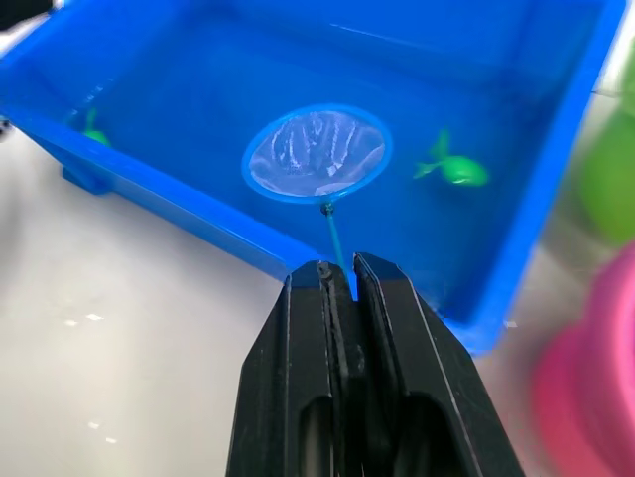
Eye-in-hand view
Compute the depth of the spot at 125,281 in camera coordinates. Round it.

23 centimeters

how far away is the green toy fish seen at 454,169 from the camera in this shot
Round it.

21 centimeters

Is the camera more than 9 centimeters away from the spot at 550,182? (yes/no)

yes

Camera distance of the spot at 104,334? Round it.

22 centimeters

